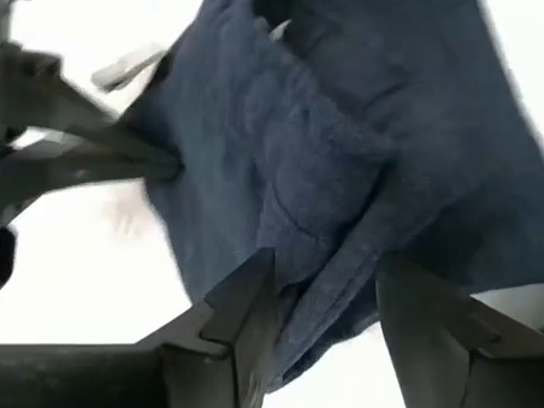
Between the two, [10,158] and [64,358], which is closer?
[64,358]

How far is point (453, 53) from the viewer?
0.15 meters

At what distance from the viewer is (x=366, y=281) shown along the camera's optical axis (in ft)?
0.41

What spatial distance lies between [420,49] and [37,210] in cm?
27.2

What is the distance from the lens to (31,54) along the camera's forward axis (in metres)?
0.17

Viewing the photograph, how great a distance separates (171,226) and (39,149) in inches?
2.69

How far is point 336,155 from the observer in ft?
0.41

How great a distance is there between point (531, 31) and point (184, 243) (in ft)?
0.60

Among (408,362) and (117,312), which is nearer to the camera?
(408,362)

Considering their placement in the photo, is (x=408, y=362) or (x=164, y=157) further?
(x=164, y=157)

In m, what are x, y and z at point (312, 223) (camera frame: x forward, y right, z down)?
(0.128, 0.013, 0.006)

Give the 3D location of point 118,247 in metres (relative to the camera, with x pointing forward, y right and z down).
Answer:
(0.256, -0.099, 0.028)

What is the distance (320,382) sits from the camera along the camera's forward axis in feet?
0.66

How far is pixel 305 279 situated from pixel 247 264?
0.144 feet

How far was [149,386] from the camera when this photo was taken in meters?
0.04

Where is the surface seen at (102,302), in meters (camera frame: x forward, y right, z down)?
(0.261, -0.111, 0.065)

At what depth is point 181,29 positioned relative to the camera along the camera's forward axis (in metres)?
0.23

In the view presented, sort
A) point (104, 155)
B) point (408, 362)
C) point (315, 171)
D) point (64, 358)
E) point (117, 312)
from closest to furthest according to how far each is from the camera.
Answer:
point (64, 358) < point (408, 362) < point (315, 171) < point (104, 155) < point (117, 312)

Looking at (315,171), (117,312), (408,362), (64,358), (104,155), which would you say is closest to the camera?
(64,358)

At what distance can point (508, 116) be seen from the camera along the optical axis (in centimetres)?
14.7

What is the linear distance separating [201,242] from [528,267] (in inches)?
5.35

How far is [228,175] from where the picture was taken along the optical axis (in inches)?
6.36
